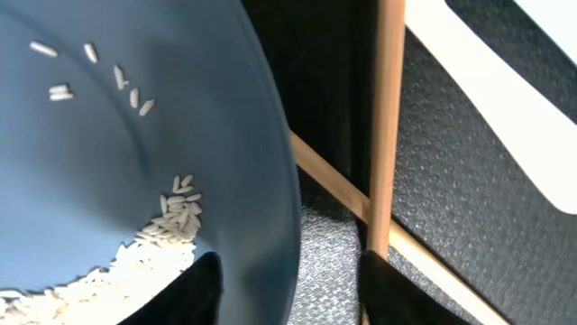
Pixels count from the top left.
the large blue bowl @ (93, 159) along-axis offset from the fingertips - 1.3 cm
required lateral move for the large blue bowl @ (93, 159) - left
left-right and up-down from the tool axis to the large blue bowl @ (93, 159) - 6.3 cm left, then 3.2 cm up
